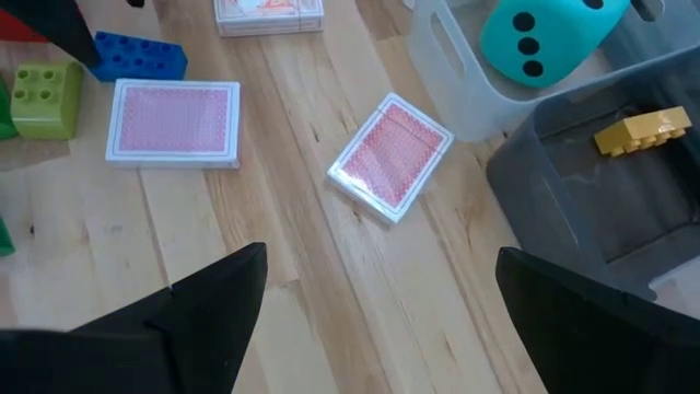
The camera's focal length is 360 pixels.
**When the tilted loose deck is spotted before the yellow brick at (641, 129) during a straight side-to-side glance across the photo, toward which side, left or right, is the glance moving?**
right

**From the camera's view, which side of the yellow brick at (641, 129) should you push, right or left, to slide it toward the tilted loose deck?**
right

